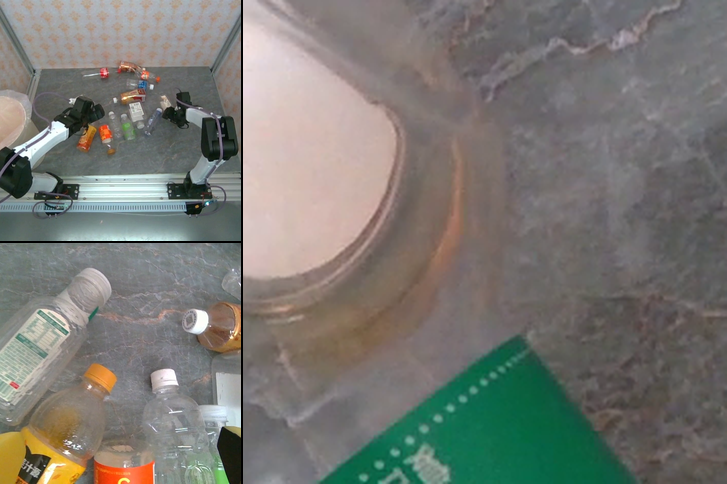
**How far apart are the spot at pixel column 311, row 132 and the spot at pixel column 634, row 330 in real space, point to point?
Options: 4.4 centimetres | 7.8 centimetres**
4.4 centimetres

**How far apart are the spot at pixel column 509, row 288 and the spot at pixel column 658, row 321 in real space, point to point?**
1.9 centimetres

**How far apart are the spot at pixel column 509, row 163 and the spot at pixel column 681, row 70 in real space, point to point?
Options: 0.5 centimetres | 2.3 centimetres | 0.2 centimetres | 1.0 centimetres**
2.3 centimetres

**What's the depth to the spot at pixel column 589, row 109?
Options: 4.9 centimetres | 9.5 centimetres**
9.5 centimetres

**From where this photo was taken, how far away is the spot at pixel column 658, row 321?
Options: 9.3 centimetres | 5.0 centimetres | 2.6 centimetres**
9.3 centimetres

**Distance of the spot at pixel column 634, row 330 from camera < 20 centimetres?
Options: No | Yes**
Yes

